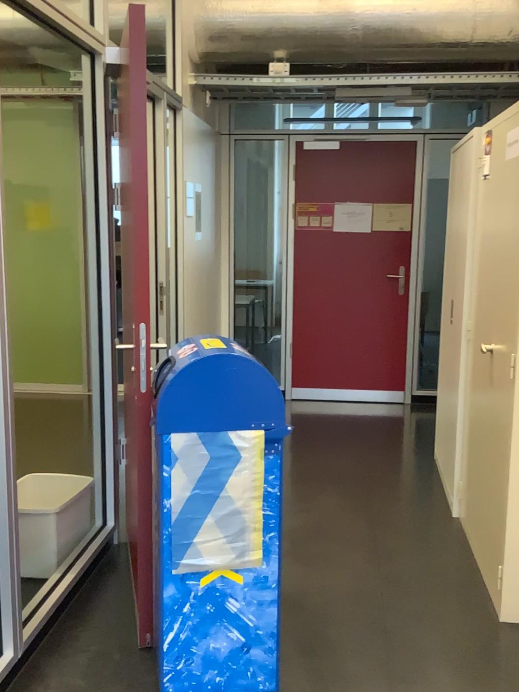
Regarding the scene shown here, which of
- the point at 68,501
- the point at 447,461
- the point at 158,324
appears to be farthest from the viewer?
the point at 158,324

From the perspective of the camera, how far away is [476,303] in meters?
3.36

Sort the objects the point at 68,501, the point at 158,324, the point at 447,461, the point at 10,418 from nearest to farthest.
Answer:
1. the point at 10,418
2. the point at 68,501
3. the point at 447,461
4. the point at 158,324

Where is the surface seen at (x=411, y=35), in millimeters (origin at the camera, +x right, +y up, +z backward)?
(918, 1875, -4636)

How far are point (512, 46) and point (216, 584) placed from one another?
3852 mm

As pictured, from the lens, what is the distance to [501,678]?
2458 millimetres

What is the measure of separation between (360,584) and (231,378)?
1328mm

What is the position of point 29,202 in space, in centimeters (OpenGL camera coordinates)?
(-92, 58, -308)

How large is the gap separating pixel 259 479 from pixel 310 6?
344 centimetres

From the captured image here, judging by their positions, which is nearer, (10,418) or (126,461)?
(10,418)

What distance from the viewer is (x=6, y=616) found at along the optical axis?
2.41 m

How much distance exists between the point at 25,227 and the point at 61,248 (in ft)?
0.54

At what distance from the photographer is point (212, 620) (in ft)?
7.53

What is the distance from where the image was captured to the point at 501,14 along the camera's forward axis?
4528 millimetres

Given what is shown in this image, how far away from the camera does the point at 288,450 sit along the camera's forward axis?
484cm

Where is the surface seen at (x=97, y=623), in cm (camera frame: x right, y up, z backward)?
(-58, -100, -276)

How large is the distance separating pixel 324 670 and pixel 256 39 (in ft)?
12.1

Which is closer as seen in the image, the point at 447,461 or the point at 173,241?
the point at 447,461

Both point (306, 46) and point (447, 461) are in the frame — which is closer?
point (447, 461)

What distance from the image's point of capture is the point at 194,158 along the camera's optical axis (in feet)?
15.9

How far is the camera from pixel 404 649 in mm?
2614

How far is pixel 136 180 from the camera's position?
129 inches

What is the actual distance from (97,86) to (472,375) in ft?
6.52
